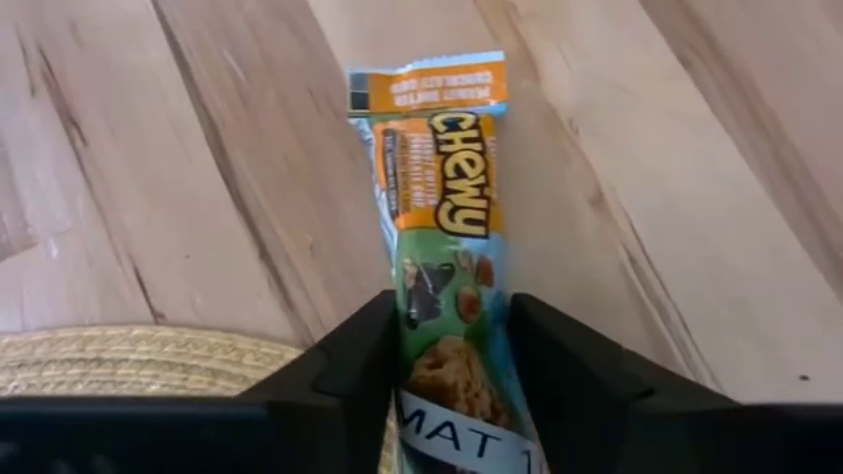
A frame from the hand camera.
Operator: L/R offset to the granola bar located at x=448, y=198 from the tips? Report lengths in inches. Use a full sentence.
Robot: The left/right displacement of the granola bar located at x=448, y=198 relative to the tool tip is 0.2 in left.
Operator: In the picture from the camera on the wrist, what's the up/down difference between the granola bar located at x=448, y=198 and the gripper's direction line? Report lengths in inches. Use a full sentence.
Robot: In the gripper's own frame, the granola bar located at x=448, y=198's up/down displacement from the approach line is 1.3 in up.
